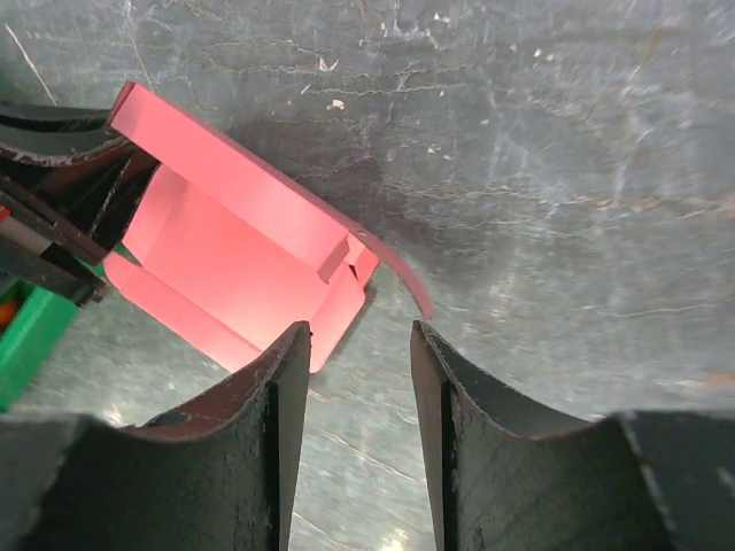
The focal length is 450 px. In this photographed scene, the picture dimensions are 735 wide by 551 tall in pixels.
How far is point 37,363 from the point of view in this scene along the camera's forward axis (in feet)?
1.121

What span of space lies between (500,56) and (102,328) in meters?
0.332

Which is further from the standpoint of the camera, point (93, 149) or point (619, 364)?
point (619, 364)

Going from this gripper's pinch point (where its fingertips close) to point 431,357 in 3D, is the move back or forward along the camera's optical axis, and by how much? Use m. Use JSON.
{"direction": "back", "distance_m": 0.041}

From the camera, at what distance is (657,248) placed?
0.248 meters

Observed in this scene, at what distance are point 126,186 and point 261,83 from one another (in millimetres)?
113

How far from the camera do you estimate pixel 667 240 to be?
0.246m

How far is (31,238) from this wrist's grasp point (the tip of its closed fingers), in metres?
0.133

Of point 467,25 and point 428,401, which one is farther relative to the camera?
point 467,25

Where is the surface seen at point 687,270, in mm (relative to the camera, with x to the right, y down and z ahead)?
(178, -3, 246)

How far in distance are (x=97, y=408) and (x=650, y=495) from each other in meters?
0.404

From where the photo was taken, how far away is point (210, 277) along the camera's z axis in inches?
11.45

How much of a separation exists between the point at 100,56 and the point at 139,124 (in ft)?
0.504

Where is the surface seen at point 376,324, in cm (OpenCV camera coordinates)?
(0.7, 3.1, 29.0)

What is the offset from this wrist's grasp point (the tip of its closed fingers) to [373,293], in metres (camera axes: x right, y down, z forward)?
(0.008, -0.007, 0.138)

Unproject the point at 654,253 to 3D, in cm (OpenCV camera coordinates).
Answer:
(16.1, -1.3, 24.8)

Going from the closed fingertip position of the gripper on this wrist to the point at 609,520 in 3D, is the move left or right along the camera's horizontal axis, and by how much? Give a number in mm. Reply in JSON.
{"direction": "right", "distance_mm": 22}

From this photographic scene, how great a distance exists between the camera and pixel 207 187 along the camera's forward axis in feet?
0.650

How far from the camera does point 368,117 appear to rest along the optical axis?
0.892 ft

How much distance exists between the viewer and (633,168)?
0.802 ft

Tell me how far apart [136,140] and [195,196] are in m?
0.093

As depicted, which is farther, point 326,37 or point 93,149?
point 326,37

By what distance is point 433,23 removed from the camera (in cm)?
25.6

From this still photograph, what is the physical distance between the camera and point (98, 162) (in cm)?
19.3

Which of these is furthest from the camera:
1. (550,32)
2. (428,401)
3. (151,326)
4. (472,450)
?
(151,326)

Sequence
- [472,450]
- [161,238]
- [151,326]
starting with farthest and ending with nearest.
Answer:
[151,326] → [161,238] → [472,450]
